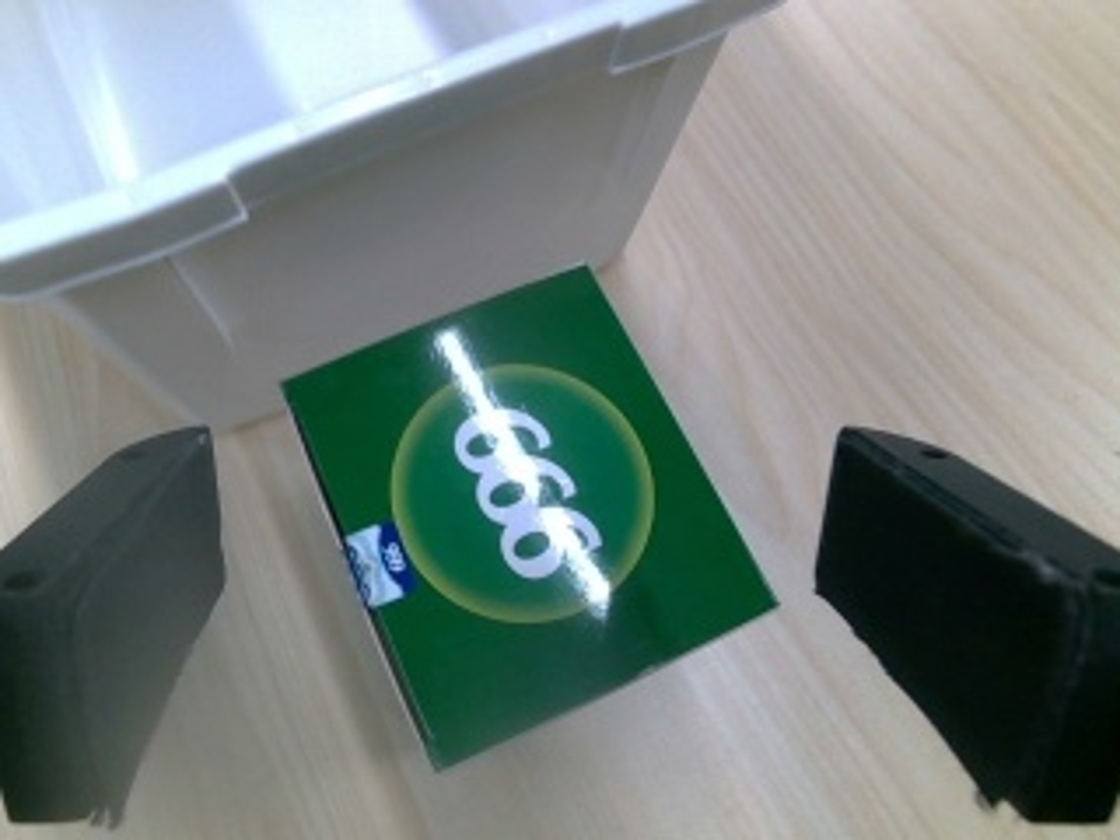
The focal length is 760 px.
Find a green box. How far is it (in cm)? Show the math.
Pixel: (551, 561)
Endpoints: (438, 320), (606, 690)
Span in pixels = sqrt((606 - 438)^2 + (690 - 320)^2) = 406 px
Real span: about 8.2 cm
Distance = focal length * real span / span in pixels = 760 * 8.2 / 406 = 15.3 cm
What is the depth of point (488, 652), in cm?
14.4
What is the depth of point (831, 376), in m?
0.24
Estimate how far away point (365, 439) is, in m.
0.16
